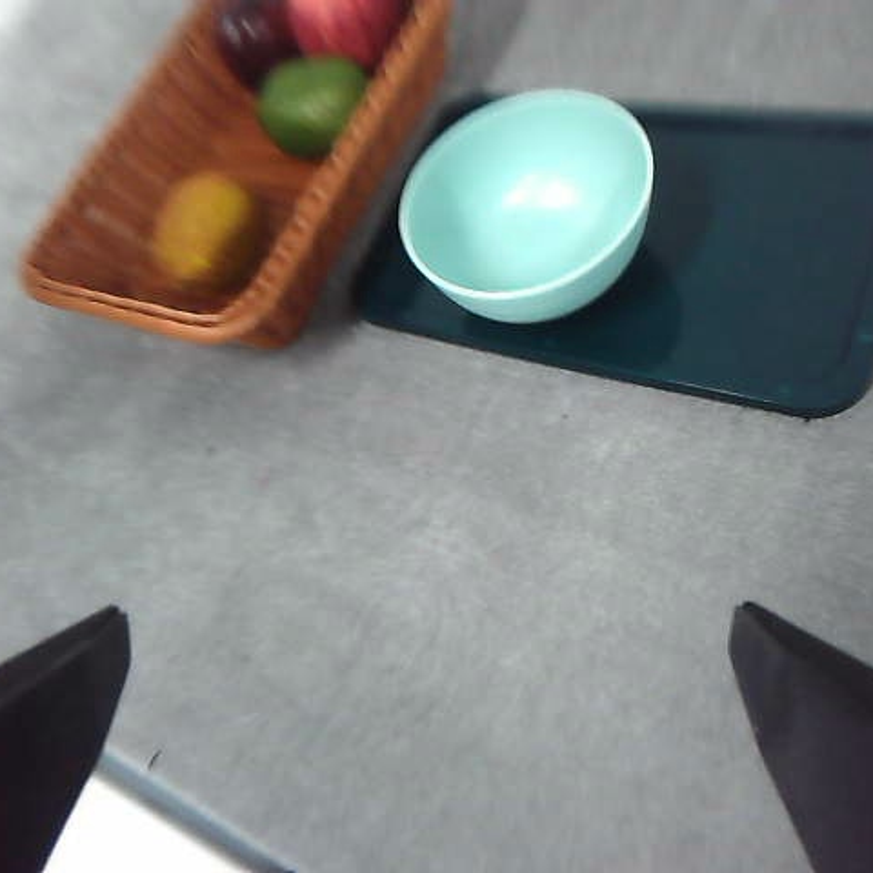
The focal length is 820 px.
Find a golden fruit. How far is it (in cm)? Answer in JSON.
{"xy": [210, 230], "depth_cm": 45.4}
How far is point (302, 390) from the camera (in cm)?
44.9
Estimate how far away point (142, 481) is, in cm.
46.0
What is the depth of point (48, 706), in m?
0.101
